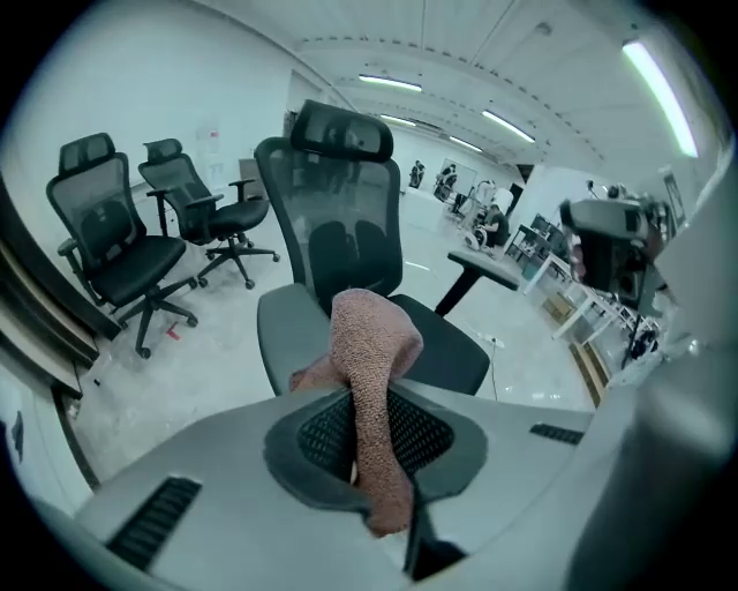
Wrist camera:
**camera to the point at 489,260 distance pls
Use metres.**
2.919 metres

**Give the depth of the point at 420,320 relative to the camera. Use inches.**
24.6 inches

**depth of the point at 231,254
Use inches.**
45.4 inches

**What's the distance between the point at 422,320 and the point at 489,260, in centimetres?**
320.4 centimetres

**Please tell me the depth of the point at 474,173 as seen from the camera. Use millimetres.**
4203 millimetres

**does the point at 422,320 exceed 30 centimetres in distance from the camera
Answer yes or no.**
yes

